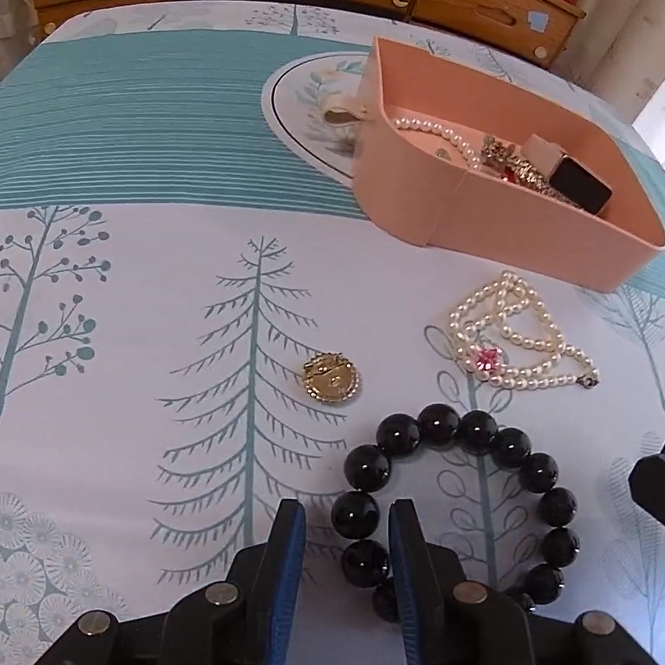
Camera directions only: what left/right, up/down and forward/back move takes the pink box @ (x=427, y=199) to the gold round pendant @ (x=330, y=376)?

3.9 centimeters to the left, 7.5 centimeters down, 1.5 centimeters back

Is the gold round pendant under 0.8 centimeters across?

No

